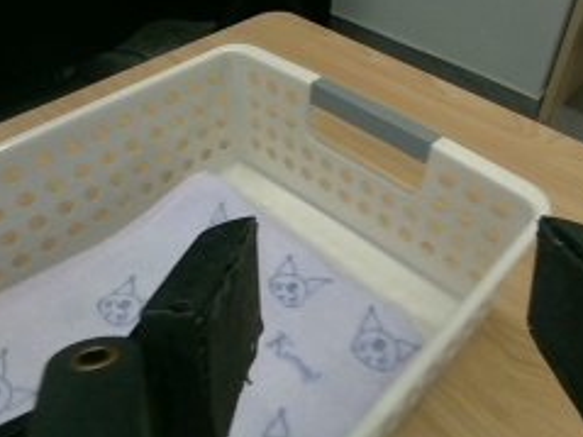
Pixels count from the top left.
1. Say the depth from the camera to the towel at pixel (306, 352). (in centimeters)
26.3 cm
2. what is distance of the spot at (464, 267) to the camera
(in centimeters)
26.4 cm
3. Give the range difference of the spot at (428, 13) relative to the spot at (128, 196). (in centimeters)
107.3 cm
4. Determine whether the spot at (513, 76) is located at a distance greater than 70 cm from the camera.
yes
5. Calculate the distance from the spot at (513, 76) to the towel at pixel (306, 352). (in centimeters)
131.0 cm
